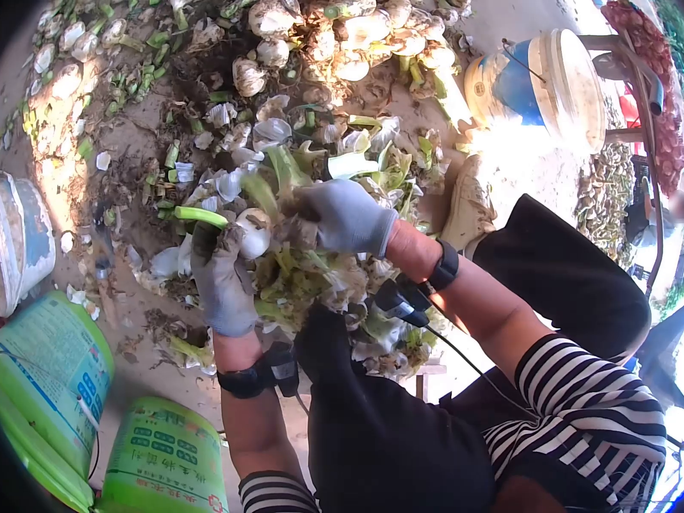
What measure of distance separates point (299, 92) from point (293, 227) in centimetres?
23.6

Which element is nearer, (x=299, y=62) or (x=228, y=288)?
(x=228, y=288)

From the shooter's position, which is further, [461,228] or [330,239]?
[461,228]

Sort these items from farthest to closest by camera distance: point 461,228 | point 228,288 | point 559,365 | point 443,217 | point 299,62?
point 443,217
point 461,228
point 299,62
point 228,288
point 559,365

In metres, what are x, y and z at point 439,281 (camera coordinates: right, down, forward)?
(0.104, 0.027, 0.266)

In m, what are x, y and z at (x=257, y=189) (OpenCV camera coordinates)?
(-0.099, -0.076, 0.287)

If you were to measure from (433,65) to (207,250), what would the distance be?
0.43m

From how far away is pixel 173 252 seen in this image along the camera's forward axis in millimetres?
367

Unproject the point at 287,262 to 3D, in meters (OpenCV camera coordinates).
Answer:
(-0.072, 0.009, 0.341)

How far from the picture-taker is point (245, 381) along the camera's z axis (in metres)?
0.26

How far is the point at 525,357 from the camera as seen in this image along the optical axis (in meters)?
0.20

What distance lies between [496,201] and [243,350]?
24.33 inches

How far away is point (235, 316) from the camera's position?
251 millimetres

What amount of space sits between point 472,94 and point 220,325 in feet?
1.97

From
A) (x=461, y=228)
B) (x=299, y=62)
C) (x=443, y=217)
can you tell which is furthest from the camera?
(x=443, y=217)

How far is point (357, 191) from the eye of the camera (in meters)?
0.28

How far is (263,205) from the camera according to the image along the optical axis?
0.29 metres

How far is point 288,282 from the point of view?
33.6 cm

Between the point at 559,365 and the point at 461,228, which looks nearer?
the point at 559,365

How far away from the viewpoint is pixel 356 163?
0.35 m

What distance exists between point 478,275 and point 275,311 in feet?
0.91

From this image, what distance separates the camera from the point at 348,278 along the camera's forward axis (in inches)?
14.77

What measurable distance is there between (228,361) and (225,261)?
11.0cm
